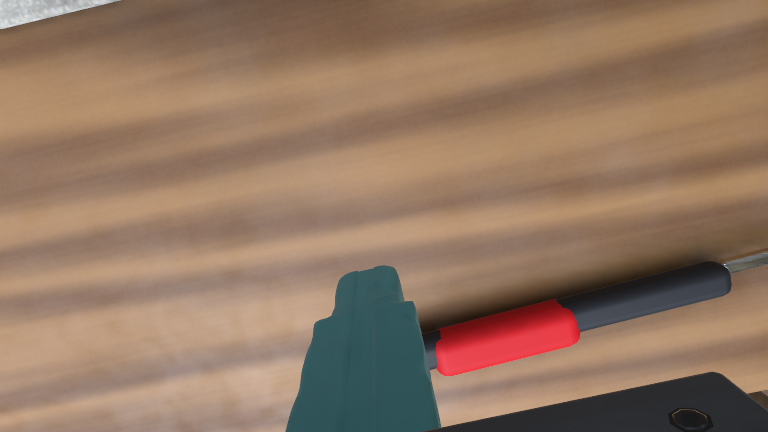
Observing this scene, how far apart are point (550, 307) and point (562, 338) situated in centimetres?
1.7

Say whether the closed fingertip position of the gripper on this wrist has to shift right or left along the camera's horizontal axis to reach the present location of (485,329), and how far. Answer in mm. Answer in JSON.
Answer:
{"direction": "right", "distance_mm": 58}

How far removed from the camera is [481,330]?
26.4cm

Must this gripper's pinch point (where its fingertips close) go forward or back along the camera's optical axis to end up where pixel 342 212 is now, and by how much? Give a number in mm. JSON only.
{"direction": "forward", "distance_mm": 84}

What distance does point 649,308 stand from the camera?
0.26m

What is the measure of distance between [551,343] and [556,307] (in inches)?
0.75

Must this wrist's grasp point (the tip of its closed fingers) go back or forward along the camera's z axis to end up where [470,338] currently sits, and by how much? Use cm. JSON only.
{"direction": "forward", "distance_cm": 8.0}

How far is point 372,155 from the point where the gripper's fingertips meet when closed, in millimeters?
100

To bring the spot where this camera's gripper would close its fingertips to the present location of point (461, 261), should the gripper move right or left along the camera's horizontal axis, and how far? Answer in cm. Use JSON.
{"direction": "right", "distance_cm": 4.6}

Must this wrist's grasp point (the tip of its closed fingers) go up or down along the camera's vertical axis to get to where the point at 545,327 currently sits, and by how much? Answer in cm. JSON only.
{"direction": "down", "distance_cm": 2.8}

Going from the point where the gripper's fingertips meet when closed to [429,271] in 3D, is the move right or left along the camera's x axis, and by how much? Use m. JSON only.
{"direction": "right", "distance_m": 0.029}

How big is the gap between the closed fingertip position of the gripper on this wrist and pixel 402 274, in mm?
93

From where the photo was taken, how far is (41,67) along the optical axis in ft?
0.82

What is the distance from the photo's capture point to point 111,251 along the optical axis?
27.0 cm

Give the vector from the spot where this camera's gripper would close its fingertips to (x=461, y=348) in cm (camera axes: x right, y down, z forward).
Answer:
(4.5, 3.9, 7.9)

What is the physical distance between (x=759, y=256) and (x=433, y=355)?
178 millimetres

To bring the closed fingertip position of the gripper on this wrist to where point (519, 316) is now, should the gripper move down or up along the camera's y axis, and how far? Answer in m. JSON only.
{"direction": "down", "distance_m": 0.023}

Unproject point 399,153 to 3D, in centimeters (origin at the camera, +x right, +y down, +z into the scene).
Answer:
(0.8, -3.3, 26.1)

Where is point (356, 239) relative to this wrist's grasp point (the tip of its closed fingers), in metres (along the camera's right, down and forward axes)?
(-0.011, -0.018, 0.088)

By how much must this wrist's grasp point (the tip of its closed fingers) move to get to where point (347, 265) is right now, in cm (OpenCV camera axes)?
(-1.6, -0.3, 9.1)
